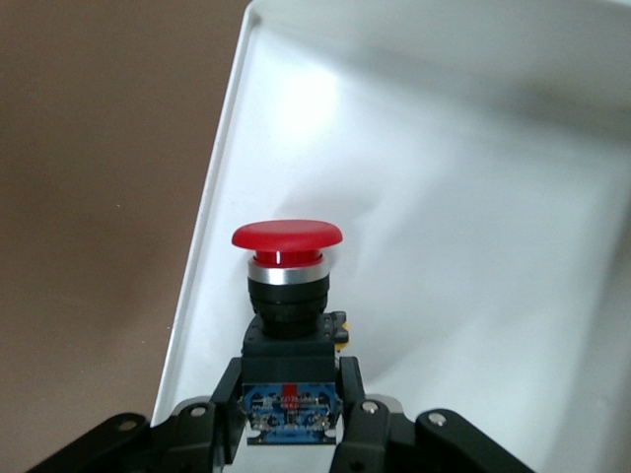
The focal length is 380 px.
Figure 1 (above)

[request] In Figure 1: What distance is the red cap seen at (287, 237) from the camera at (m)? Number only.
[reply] 0.135
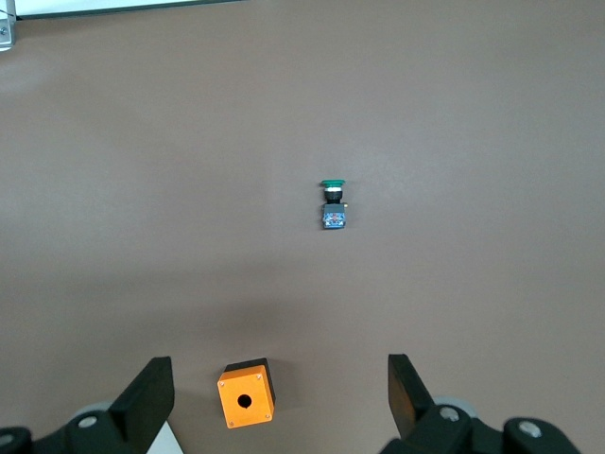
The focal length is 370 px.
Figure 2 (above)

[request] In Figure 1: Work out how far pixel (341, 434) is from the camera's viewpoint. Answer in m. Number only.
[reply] 0.146
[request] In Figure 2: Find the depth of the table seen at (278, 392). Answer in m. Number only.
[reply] 0.631
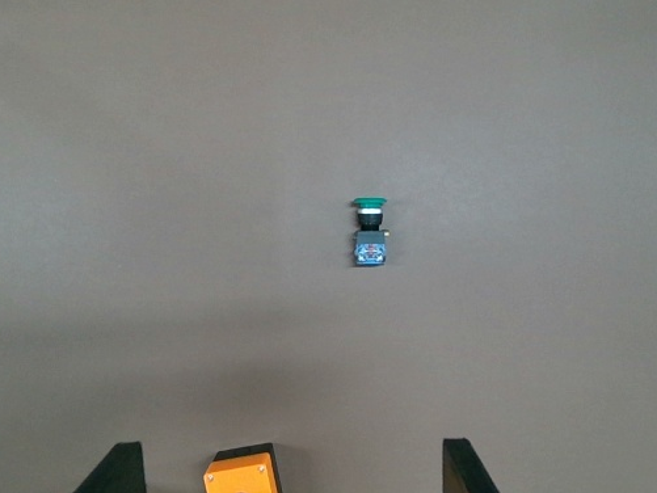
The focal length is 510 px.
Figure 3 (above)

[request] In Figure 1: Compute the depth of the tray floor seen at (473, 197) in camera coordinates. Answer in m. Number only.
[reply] 0.229
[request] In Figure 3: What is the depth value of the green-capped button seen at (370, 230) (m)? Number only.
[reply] 0.593
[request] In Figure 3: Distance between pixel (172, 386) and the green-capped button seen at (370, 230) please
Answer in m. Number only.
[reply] 0.310
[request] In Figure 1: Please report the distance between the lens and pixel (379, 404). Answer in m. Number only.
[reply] 0.117
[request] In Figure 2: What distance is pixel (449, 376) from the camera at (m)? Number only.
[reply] 0.622
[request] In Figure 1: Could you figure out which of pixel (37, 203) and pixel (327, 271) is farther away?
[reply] pixel (37, 203)
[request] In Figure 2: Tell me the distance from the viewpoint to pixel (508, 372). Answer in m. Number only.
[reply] 0.619
